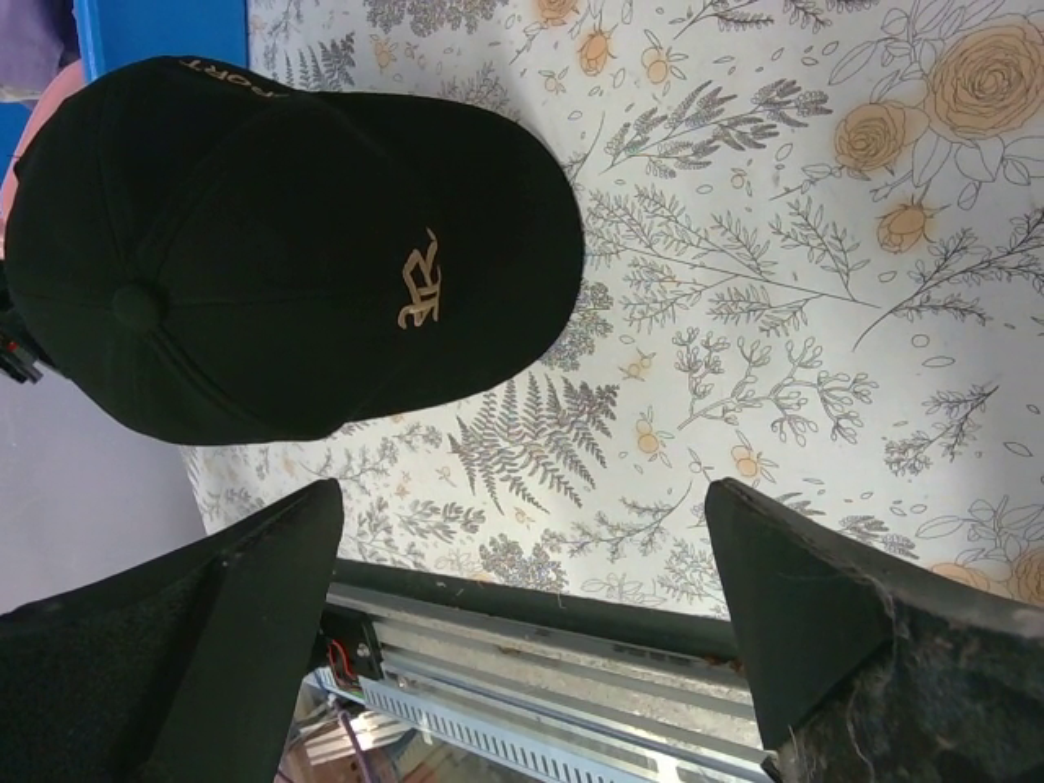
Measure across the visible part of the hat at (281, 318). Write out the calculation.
Real size: about 15.8 cm
Endpoints: (260, 441), (321, 94)
Apparent size = sqrt((321 - 260)^2 + (441 - 94)^2) = 352 px
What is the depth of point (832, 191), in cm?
27.5
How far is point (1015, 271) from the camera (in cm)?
24.3
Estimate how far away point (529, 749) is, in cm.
51.3
